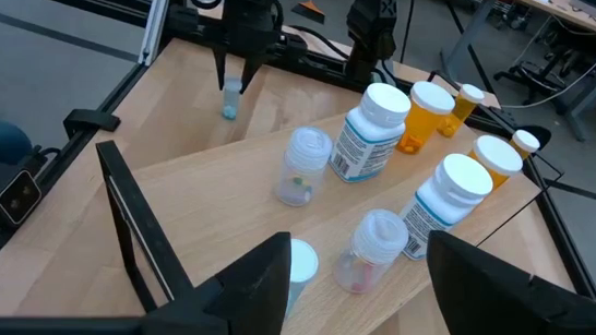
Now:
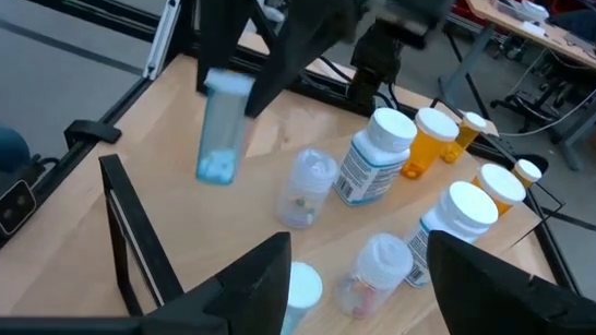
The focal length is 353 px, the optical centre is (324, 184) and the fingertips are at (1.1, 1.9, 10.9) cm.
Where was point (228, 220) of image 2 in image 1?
[227, 201]
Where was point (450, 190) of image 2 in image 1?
[444, 163]
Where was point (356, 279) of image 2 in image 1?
[354, 256]
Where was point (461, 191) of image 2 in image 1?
[455, 163]
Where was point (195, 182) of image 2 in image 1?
[194, 165]
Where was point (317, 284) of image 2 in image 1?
[312, 259]
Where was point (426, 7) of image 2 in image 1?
out of view
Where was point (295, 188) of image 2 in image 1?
[292, 167]
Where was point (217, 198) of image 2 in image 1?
[216, 179]
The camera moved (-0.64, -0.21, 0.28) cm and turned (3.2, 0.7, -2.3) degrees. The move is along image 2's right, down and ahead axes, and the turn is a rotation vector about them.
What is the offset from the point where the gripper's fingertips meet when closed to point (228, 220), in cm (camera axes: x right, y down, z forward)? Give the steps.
Match in image 1: (227, 201)
Lens distortion: small
With the camera's turn undone = (227, 201) rotated by (-3.2, -0.7, 2.3) degrees = (221, 217)
Disparity in x = 221 − 228 = -7 px, too small to triangulate
Depth ≈ 26.5 cm
Right of the camera = (x − centre x) × depth / focal length = (228 − 324) × 26.5 / 353 = -7.2 cm
Down from the camera = (y − centre y) × depth / focal length = (220 − 184) × 26.5 / 353 = 2.7 cm
Offset = (right, down, depth) − fingertips = (-7.2, 2.7, 26.5) − (1.1, 1.9, 10.9) = (-8.3, 0.8, 15.6) cm
Would the fingertips close on that exact spot? no
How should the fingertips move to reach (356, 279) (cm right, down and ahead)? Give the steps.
Match in image 1: (354, 256)
Lens distortion: small
With the camera's turn undone = (354, 256) rotated by (-3.2, -0.7, 2.3) degrees = (347, 278)
Disparity in x = 347 − 356 = -9 px, too small to triangulate
Depth ≈ 22.5 cm
Right of the camera = (x − centre x) × depth / focal length = (356 − 324) × 22.5 / 353 = 2.0 cm
Down from the camera = (y − centre y) × depth / focal length = (279 − 184) × 22.5 / 353 = 6.1 cm
Offset = (right, down, depth) − fingertips = (2.0, 6.1, 22.5) − (1.1, 1.9, 10.9) = (0.9, 4.2, 11.6) cm
Would the fingertips close on that exact spot? no
